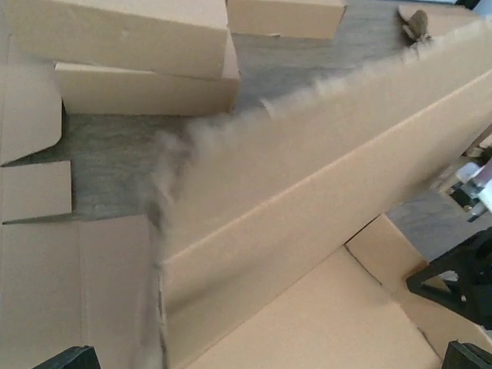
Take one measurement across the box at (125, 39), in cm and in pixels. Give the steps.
Real size ≈ 17.9 cm
Edge pixels: (16, 39), (226, 39)
Size in the image = 226 − 16 = 210 px
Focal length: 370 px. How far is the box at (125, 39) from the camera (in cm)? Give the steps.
Depth = focal length × real size ÷ size in the image = 370 × 17.9 ÷ 210 = 31.5 cm
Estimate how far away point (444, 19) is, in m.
0.63
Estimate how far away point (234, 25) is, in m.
0.51
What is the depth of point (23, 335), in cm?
29.4
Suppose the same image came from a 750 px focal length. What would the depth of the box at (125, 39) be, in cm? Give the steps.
Depth = focal length × real size ÷ size in the image = 750 × 17.9 ÷ 210 = 63.9 cm
